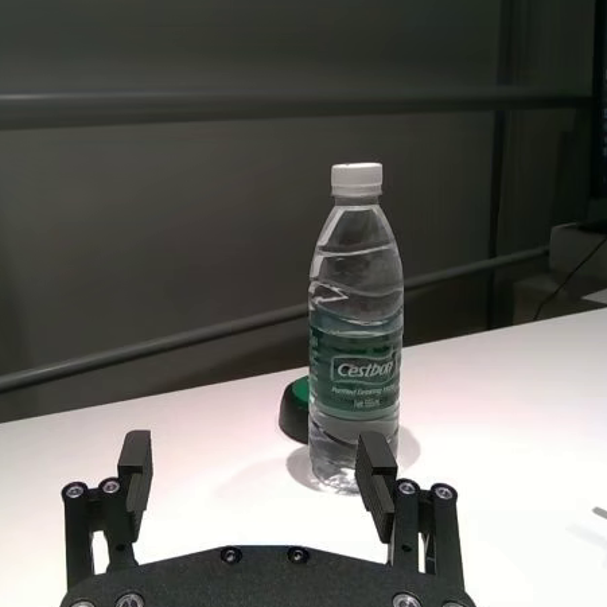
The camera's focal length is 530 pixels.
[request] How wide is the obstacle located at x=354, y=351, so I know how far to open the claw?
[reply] 6.1 cm
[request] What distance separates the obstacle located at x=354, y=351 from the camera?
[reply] 34.1 cm
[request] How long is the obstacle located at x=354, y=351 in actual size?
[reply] 22.7 cm
